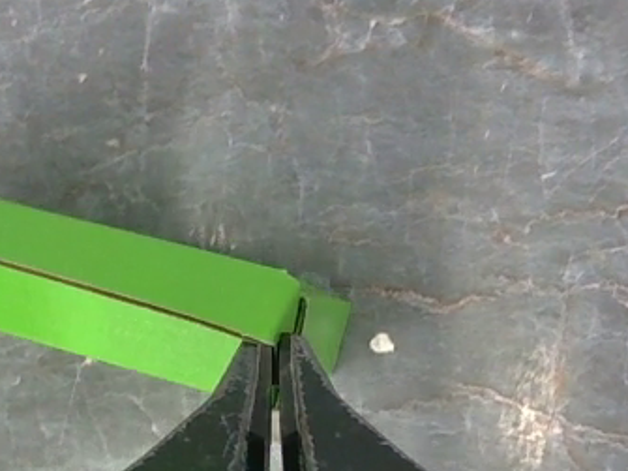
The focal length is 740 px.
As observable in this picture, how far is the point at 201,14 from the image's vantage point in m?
0.246

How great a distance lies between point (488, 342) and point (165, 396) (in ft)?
0.344

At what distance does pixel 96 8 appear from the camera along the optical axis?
253 mm

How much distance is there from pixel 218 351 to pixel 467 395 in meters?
0.100

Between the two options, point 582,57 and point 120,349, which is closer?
point 120,349

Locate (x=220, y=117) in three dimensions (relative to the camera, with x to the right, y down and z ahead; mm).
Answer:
(-31, -39, 243)

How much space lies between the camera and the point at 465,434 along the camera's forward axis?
223 mm

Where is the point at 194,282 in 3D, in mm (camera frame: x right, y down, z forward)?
(-26, 10, 155)

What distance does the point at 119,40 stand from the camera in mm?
250

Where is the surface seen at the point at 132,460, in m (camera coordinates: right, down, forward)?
(-0.061, 0.075, 0.239)

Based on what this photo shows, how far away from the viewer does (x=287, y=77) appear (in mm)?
240

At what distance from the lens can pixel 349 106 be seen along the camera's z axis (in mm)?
236

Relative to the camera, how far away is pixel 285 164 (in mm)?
238

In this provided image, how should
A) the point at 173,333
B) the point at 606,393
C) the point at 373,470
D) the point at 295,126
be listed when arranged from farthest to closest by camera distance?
the point at 295,126 → the point at 606,393 → the point at 173,333 → the point at 373,470

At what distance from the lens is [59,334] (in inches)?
6.39

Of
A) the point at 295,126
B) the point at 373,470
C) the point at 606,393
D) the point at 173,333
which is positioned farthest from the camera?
the point at 295,126

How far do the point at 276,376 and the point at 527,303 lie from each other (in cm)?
12.2

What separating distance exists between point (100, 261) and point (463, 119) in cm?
12.6

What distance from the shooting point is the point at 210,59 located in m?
0.245

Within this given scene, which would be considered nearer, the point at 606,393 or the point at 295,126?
the point at 606,393

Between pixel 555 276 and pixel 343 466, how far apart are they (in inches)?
6.17

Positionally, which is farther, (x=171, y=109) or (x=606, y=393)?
(x=171, y=109)

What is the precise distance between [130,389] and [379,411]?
0.083 meters
